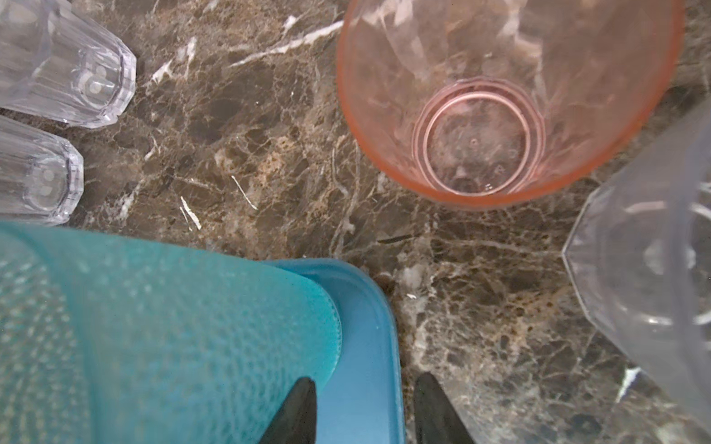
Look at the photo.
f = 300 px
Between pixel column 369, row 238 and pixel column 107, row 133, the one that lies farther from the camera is pixel column 107, row 133.
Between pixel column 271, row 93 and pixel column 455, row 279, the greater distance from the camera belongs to pixel column 271, row 93.
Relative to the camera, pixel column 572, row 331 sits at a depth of 12.3 centimetres.
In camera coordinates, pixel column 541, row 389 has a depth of 12.5 centimetres.
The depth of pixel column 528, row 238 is 13.1 centimetres.
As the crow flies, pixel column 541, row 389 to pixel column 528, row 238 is 5.9 centimetres.
